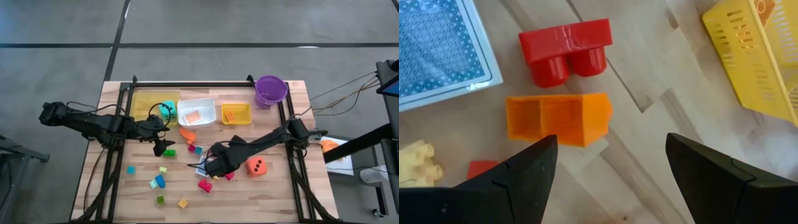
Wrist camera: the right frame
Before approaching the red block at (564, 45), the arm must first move three centimetres left and five centimetres up.
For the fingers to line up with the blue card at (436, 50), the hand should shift eleven centimetres left.
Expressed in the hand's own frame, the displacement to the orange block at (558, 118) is four centimetres left, one centimetre up and two centimetres forward.
